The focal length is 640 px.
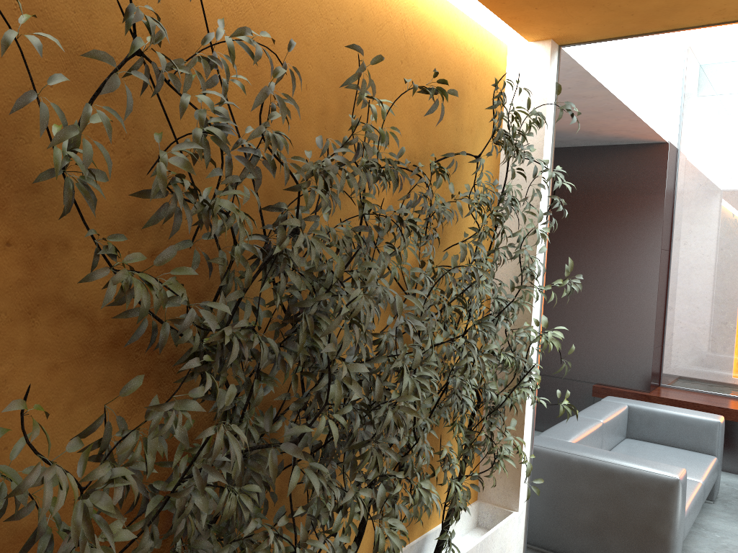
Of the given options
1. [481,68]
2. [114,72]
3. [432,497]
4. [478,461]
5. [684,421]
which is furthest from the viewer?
[684,421]

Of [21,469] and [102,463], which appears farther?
[21,469]

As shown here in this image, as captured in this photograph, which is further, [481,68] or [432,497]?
[481,68]

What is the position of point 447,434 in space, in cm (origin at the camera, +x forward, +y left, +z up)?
(332, -41, -82)

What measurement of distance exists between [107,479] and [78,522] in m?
0.09

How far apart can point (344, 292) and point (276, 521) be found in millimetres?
748

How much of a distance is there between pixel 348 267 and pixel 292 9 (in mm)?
902

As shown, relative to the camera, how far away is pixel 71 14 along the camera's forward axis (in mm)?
1553

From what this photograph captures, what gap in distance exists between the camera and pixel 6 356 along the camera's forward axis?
149cm

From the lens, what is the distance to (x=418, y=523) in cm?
314

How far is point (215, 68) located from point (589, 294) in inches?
214

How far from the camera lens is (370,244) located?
2.23 metres

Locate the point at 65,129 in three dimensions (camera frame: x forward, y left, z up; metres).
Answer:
(1.37, 0.65, 0.32)

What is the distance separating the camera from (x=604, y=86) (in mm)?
4289

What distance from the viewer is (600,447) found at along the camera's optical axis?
15.3 ft

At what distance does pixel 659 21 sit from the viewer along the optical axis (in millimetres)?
3121

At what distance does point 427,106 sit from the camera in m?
2.94

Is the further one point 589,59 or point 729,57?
point 729,57

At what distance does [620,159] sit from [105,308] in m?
5.74

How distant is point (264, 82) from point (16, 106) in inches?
36.8

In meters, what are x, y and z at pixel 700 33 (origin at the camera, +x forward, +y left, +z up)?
(5.49, -2.85, 2.09)

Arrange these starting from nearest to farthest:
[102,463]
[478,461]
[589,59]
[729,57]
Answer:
[102,463], [478,461], [589,59], [729,57]

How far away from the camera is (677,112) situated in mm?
6340
